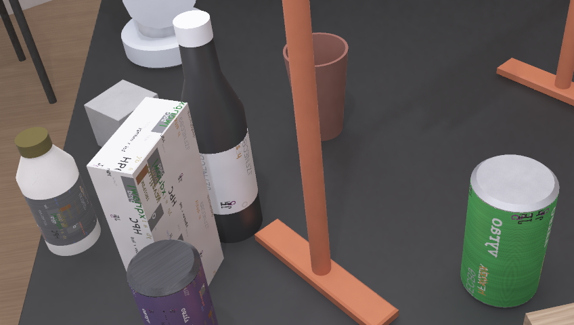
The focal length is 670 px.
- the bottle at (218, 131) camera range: 58.0 centimetres.
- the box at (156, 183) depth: 50.8 centimetres.
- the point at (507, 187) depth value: 51.6 centimetres.
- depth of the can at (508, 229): 51.5 centimetres.
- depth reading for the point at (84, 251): 67.9 centimetres.
